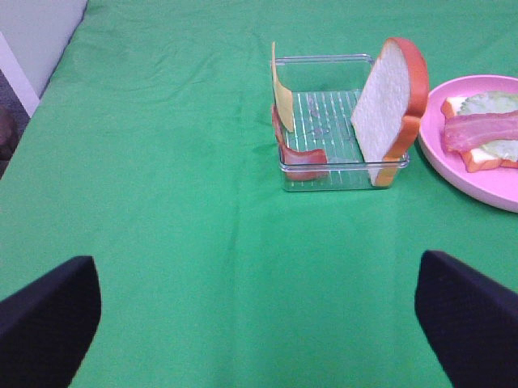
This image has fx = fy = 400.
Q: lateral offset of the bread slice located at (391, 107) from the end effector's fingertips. 5.4 in right
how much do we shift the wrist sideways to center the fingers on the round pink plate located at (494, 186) 10.4 in right
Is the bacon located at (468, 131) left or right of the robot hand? right
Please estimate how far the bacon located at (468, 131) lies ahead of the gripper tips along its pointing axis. approximately 13.4 in
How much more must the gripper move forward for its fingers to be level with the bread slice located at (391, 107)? approximately 11.6 in
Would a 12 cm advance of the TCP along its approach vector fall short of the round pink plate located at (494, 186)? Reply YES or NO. YES
